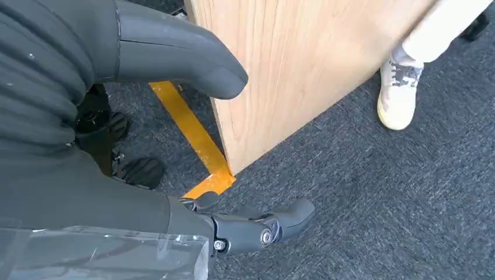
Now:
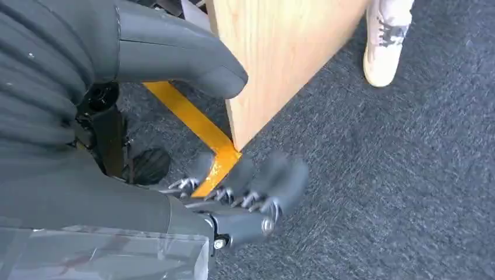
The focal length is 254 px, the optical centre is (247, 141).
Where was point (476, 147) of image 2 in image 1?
[483, 219]
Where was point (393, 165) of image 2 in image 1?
[389, 221]
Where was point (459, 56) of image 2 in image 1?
[484, 115]
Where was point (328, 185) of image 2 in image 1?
[317, 229]
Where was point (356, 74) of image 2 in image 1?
[369, 116]
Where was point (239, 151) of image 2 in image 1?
[234, 176]
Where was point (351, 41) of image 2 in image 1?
[370, 80]
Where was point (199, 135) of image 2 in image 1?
[197, 151]
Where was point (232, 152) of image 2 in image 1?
[226, 175]
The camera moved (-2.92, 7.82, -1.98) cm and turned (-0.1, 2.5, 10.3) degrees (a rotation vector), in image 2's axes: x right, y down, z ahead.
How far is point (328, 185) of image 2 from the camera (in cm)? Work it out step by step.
In image 1: (317, 229)
Lens distortion: small
Corrected for the turn = (317, 229) rotated by (0.1, -2.5, -10.3) degrees = (320, 215)
Shift in y = 215 - 185 = 30 px
Pixels from centre = 215 - 141 = 74 px
Depth = (focal length · move down - pixels from centre · move ahead) / shift = (254 · 7.82 - 74 · (-1.98)) / 30 = (1986.28 - (-146.52)) / 30 = 2132.8 / 30 = 71.1 cm
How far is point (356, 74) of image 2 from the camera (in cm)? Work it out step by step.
In image 1: (369, 116)
Lens distortion: small
Corrected for the turn = (369, 116) rotated by (0.1, -2.5, -10.3) degrees = (349, 96)
Shift in y = 96 - 74 = 22 px
Pixels from centre = 96 - 141 = -45 px
Depth = (focal length · move down - pixels from centre · move ahead) / shift = (254 · 7.82 - (-45) · (-1.98)) / 22 = (1986.28 - 89.1) / 22 = 1897.18 / 22 = 86.2 cm
